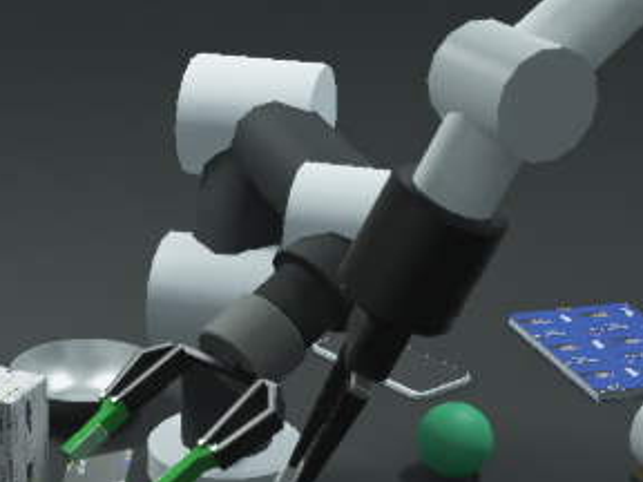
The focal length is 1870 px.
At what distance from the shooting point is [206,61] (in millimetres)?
1621

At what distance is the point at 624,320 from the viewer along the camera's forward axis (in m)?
2.028

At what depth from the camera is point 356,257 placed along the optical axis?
1.076 m

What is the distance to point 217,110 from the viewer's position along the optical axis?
1594 mm

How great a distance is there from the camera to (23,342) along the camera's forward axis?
6.356ft

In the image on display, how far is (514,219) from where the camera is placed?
2356mm

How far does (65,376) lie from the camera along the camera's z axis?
1826mm

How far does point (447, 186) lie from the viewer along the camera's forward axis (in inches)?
41.25

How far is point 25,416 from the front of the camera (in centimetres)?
154.3
